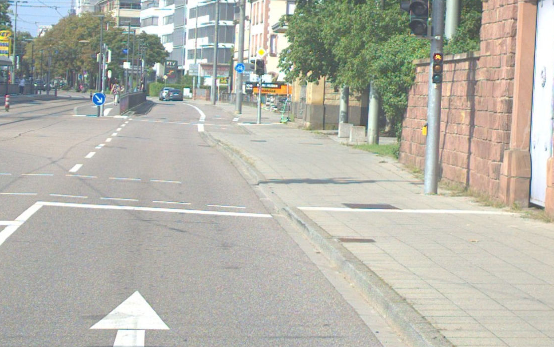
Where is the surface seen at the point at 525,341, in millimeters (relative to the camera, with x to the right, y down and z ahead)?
(1415, 944, 9723)

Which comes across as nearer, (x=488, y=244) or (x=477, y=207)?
(x=488, y=244)

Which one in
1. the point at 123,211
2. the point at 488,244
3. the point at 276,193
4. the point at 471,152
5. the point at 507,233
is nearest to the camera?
the point at 488,244

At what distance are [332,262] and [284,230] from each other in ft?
11.5

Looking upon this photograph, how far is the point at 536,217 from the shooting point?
65.8 feet

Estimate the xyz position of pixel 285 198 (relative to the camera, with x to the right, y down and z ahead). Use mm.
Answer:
(117, 351, 23953)

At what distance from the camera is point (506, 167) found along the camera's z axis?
76.6 feet

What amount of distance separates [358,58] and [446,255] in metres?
38.1

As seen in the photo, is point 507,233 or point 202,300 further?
point 507,233

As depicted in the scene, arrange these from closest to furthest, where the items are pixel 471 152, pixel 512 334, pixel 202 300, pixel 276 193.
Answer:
1. pixel 512 334
2. pixel 202 300
3. pixel 276 193
4. pixel 471 152

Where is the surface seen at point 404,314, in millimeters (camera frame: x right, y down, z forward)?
(825, 905, 11085)

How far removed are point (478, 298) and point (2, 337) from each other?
10.7 feet

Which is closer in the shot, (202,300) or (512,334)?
(512,334)

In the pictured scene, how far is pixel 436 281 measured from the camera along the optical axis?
494 inches

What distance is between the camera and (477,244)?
1574 centimetres

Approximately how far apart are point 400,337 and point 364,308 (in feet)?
4.39

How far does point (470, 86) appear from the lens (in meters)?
27.2

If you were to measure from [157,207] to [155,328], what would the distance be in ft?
32.9

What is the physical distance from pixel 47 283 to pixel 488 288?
3326 millimetres

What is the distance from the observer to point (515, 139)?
2259cm

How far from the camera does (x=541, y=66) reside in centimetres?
2209

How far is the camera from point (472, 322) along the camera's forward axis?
1038 cm

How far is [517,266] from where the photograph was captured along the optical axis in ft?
45.4
